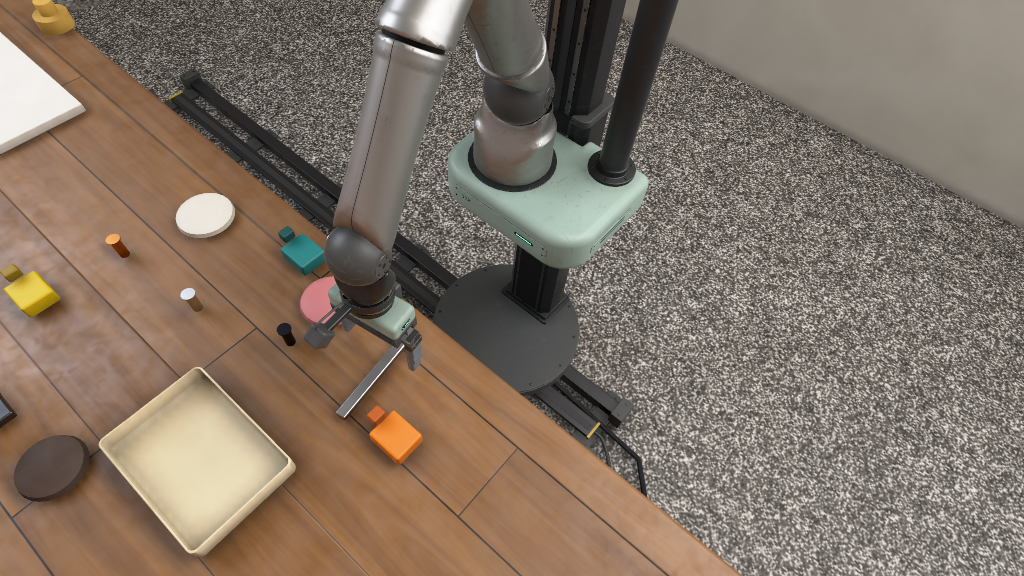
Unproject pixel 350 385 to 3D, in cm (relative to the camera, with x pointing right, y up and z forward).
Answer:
(-25.0, -15.1, 92.9)

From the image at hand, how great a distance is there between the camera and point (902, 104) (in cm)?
235.8

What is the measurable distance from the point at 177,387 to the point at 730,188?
208.4 centimetres

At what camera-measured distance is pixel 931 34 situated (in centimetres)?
214.7

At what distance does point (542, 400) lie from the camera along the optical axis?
1.816m

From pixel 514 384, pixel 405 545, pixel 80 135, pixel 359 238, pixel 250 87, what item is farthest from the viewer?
pixel 250 87

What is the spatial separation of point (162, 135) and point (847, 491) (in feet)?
6.468

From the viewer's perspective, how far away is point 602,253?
7.091ft

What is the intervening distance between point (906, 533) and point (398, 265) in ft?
5.643

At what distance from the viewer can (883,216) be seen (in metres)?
2.344

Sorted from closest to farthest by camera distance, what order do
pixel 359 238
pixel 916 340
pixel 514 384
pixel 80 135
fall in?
pixel 359 238 < pixel 80 135 < pixel 514 384 < pixel 916 340

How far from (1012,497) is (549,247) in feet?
5.667

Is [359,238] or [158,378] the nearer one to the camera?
[359,238]

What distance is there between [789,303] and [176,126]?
1902 mm

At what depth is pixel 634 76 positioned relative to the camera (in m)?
0.917

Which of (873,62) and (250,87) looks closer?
(873,62)

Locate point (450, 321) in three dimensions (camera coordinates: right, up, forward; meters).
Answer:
(-0.174, -0.095, 1.698)

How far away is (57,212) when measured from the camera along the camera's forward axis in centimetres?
107.1

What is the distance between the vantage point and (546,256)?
41.91 inches

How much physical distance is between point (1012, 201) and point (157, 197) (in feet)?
9.369

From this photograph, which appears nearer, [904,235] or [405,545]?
[405,545]

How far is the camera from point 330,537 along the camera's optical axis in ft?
2.657

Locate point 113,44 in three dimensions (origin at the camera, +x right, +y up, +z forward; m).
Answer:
(-1.730, 1.057, 2.611)
